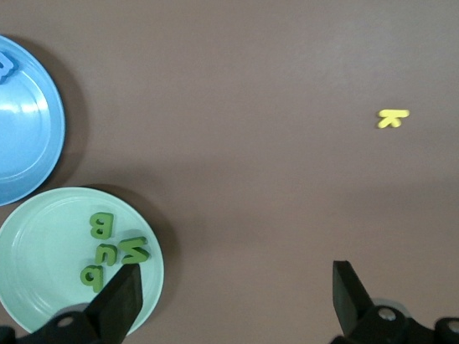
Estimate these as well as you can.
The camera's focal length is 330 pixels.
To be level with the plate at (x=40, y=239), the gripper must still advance 22.2 cm.
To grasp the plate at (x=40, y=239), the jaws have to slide left.
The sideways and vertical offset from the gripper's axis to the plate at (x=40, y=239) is 25.4 cm left and 7.7 cm down.
